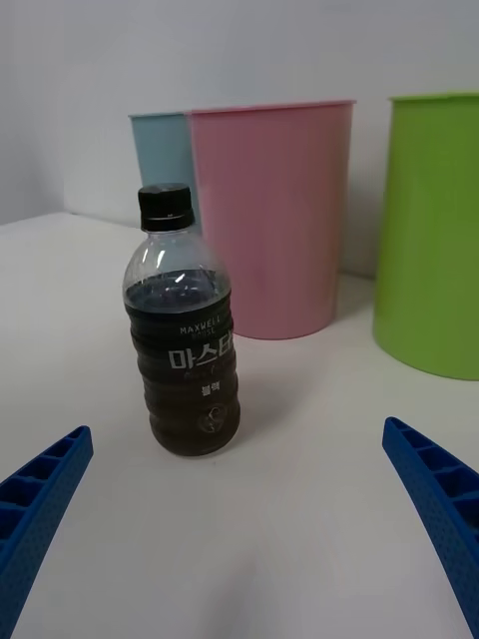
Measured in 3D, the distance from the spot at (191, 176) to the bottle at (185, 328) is 320 millimeters.
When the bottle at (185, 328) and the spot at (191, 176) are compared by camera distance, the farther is the spot at (191, 176).
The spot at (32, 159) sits 1032 millimeters from the camera.
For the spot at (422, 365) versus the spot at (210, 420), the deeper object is the spot at (422, 365).
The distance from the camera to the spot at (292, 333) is 416 millimeters.
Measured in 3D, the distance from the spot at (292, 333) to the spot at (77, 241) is 574 millimeters.
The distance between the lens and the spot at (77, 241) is 803 millimeters.
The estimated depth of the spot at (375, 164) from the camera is 481 millimeters.
